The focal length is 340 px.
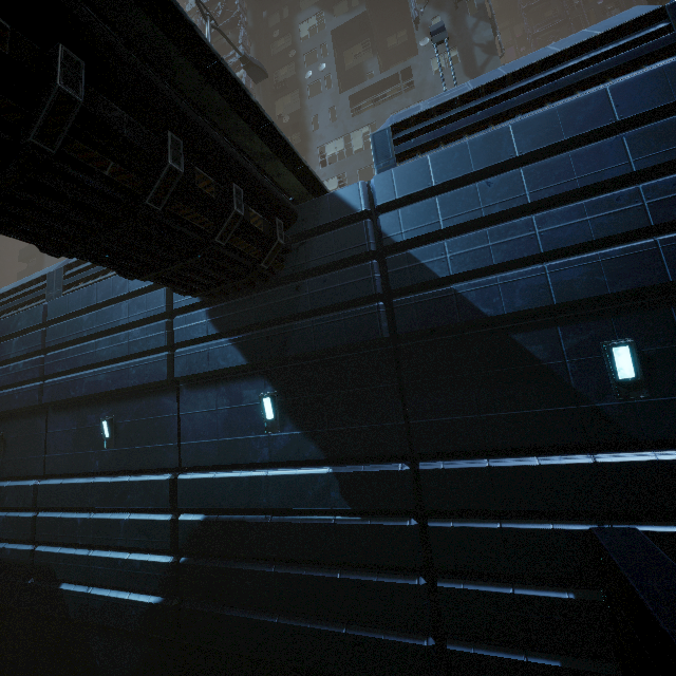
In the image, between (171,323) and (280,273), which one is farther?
(171,323)

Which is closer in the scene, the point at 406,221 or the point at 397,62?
the point at 406,221

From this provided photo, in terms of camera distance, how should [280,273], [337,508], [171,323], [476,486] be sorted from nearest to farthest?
[476,486]
[337,508]
[280,273]
[171,323]

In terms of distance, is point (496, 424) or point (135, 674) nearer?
point (496, 424)

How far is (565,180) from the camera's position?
5.79 meters

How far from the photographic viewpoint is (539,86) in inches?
267

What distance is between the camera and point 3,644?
10594mm

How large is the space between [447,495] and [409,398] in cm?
179

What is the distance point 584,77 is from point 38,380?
671 inches

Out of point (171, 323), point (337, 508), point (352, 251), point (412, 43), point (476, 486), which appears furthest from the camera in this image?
point (412, 43)

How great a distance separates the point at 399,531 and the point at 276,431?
10.7 feet

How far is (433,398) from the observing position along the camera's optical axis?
6383mm

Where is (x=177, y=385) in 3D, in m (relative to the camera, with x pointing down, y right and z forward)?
(1.27, -4.33, 9.15)

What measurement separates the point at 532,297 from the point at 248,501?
23.0 feet

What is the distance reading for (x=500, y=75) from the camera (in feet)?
23.2

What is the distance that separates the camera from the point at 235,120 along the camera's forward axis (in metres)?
5.80

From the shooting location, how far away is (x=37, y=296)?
12.8m

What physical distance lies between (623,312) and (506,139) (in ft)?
12.0

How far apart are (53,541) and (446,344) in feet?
41.0

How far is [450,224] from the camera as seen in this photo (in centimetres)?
648

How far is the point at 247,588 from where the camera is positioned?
7188 mm

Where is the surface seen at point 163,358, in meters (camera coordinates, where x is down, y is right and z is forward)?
(0.56, -4.73, 9.14)

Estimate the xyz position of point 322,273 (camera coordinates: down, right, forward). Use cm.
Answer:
(-149, -35, 773)
